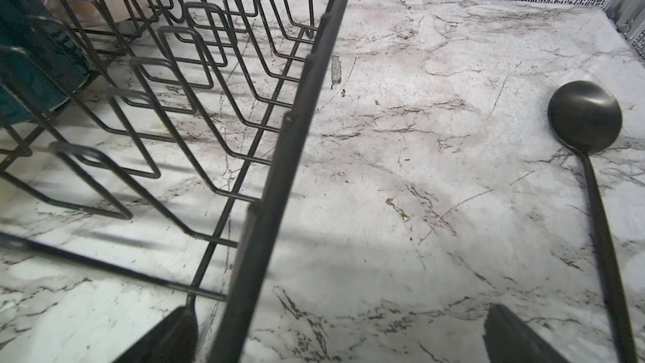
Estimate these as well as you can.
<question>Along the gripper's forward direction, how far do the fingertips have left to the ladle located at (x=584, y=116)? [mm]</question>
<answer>139</answer>
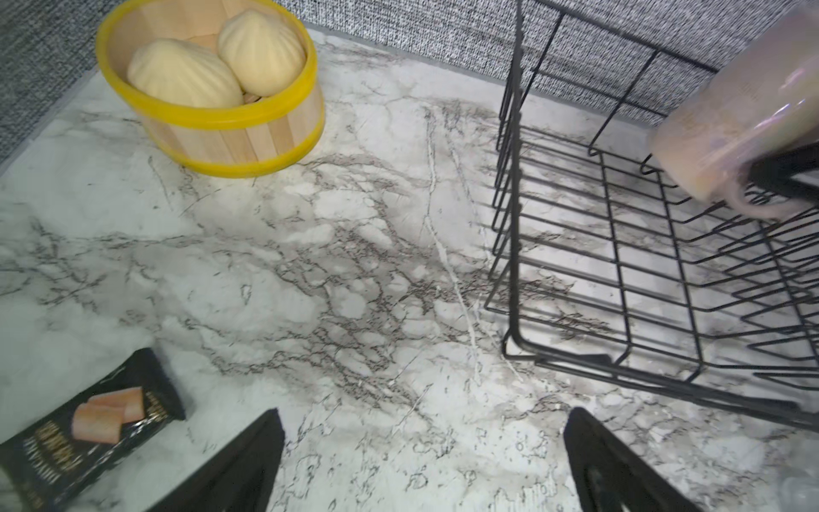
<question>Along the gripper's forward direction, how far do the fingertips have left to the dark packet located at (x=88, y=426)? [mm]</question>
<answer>41</answer>
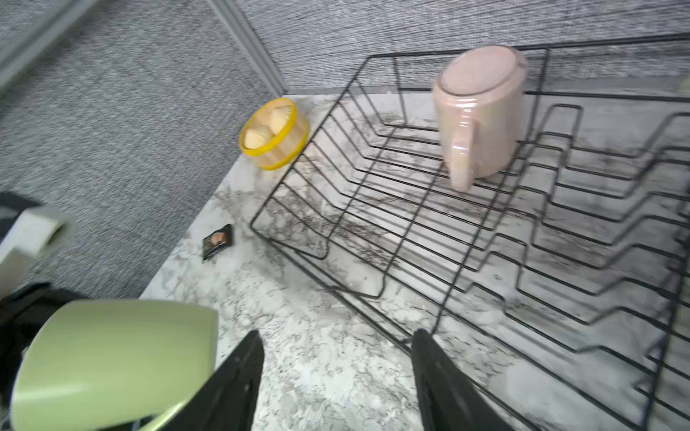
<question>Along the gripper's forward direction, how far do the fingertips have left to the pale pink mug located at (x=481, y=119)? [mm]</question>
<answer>193</answer>
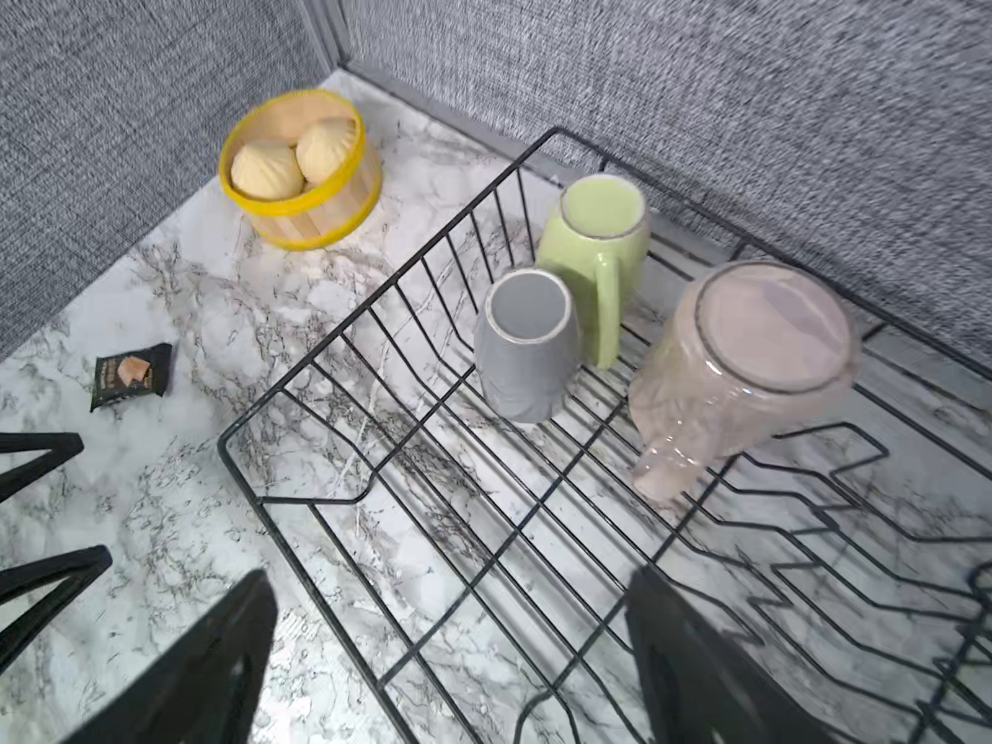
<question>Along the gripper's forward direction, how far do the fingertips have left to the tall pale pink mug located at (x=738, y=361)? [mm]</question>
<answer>126</answer>
